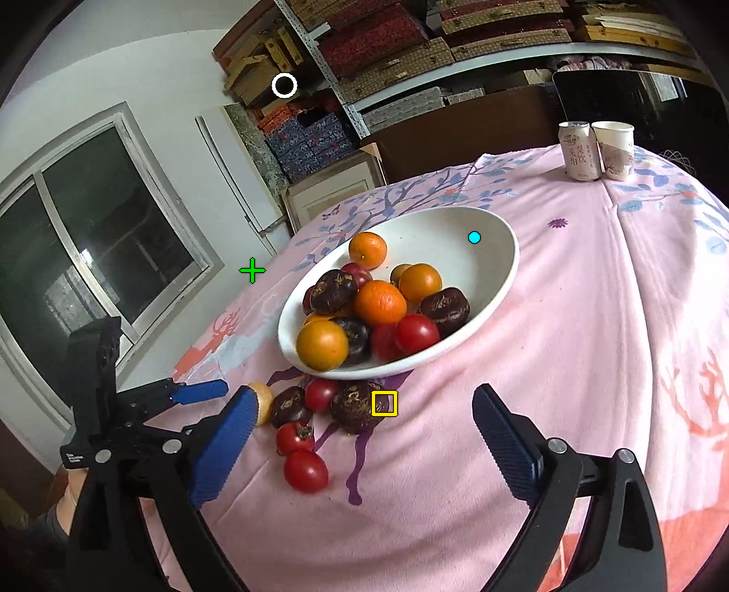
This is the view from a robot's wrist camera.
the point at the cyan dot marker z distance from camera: 28.2 centimetres.
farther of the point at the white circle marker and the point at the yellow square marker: The point at the white circle marker.
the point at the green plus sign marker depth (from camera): 145.2 centimetres.
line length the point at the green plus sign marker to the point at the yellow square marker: 144.8 centimetres.
